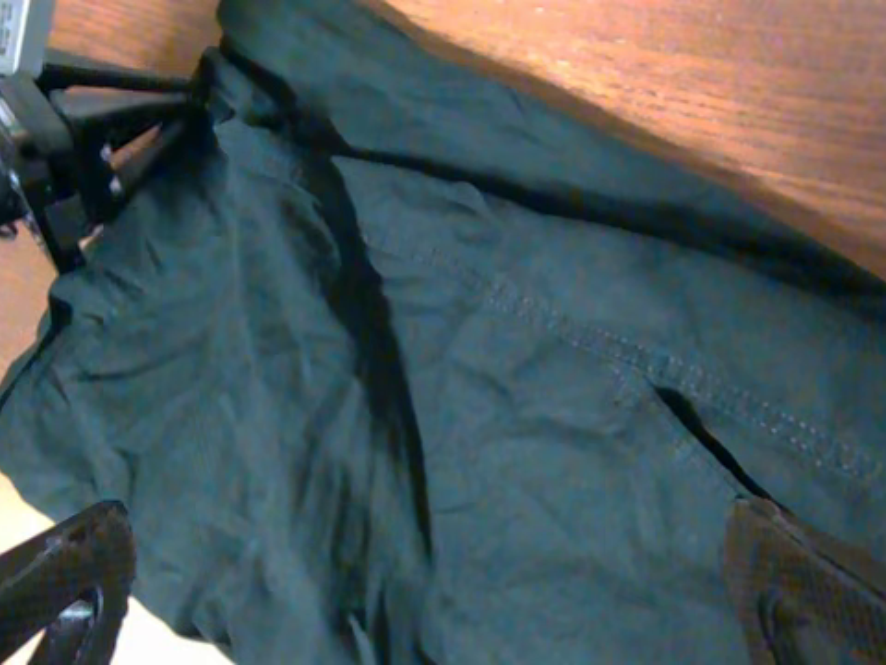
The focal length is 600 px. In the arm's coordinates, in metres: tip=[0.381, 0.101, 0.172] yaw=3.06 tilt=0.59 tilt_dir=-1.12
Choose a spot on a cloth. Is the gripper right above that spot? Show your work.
Cloth: at (539, 407)
Going straight down, the gripper lands at: (552, 442)
Gap right in the picture ≈ -0.005 m
Gap up in the picture ≈ 0.014 m
Picture right, in the arm's axes = (cos(yaw), sin(yaw)) = (cos(3.06), sin(3.06)) = (-0.997, 0.082)
Picture up, in the arm's axes = (-sin(yaw), cos(yaw)) = (-0.082, -0.997)
Move = gap right * picture right + gap up * picture up = -0.005 * (-0.997, 0.082) + 0.014 * (-0.082, -0.997) = (0.004, -0.014) m
Target = tip + move = (0.381, 0.101) + (0.004, -0.014) = (0.385, 0.087) m
Length of the move = sqrt(0.004^2 + (-0.014)^2) = 0.015 m
Lined up (within 0.02 m)? 0.015 < 0.02, so yes
